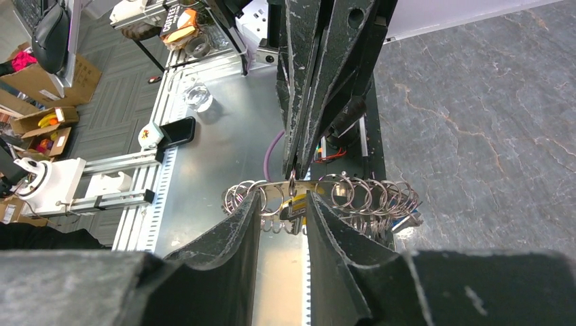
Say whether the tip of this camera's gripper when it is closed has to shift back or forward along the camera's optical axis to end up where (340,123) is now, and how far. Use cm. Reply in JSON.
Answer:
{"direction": "forward", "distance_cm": 32.9}

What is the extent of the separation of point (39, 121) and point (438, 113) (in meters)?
3.014

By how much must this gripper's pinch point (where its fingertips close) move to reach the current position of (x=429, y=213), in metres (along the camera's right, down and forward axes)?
(0.240, 0.066, 0.336)

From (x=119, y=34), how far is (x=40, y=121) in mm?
1127

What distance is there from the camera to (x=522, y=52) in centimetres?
55.4

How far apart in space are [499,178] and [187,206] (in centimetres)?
60.4

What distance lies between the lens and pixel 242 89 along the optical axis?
76.9 cm

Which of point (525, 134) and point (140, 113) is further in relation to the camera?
point (140, 113)

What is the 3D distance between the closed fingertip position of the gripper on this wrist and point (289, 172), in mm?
14

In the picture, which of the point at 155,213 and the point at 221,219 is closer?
the point at 221,219

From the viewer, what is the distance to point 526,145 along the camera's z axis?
0.480 meters

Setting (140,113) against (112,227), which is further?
(140,113)

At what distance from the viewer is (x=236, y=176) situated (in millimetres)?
650

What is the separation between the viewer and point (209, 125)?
75.0cm

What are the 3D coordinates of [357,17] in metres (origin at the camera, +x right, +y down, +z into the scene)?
(0.034, -0.069, 0.138)

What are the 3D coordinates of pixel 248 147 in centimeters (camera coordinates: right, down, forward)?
(-8.7, -3.8, 67.5)

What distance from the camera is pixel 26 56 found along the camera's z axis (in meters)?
2.331

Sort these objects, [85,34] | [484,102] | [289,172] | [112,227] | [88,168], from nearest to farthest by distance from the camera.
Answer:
1. [289,172]
2. [484,102]
3. [88,168]
4. [112,227]
5. [85,34]

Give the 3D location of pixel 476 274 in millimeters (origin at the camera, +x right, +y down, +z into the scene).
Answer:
(21, 12, 32)

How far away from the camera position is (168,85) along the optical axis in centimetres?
88.6

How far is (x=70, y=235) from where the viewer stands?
817 millimetres

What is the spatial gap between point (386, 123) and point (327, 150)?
13.0 centimetres

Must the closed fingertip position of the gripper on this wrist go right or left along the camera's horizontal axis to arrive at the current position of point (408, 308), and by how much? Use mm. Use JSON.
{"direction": "right", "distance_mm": 16}

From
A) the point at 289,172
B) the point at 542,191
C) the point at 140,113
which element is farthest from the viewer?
the point at 140,113

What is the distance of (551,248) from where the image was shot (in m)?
0.411

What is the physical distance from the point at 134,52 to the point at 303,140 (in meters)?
3.042

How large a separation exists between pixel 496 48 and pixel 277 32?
59.0cm
